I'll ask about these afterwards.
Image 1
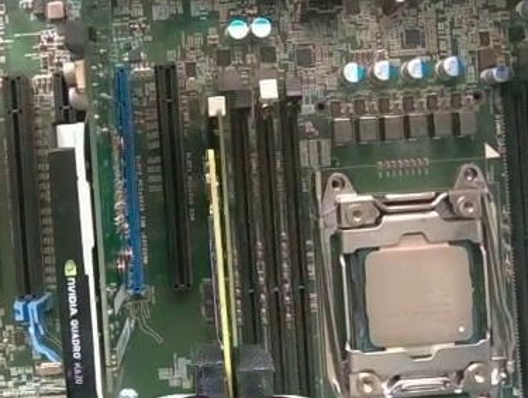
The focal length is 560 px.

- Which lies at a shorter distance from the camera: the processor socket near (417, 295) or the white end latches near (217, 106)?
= white end latches
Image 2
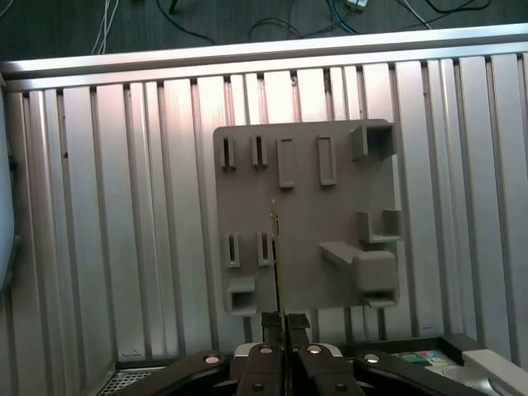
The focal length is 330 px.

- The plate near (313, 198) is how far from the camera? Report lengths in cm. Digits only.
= 37.9
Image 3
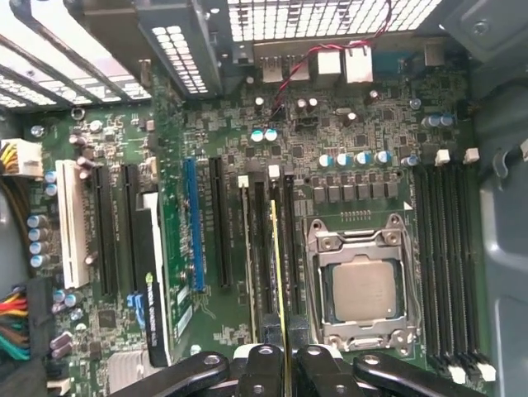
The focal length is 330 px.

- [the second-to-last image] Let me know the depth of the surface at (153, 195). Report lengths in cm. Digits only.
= 38.5
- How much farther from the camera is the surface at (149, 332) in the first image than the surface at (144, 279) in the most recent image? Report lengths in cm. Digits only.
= 6.9
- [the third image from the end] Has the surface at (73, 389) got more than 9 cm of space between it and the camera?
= Yes
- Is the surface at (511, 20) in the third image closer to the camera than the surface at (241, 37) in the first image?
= Yes
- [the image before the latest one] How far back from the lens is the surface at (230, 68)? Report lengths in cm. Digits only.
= 38.8
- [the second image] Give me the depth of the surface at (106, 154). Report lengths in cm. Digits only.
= 38.3
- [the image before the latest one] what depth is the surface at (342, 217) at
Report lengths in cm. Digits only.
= 37.9
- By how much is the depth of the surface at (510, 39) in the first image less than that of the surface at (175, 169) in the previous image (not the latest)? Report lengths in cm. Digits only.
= 14.2
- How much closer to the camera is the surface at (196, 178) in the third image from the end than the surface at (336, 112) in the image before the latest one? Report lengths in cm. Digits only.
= 16.0
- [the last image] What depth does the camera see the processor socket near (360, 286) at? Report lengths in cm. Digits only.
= 22.7
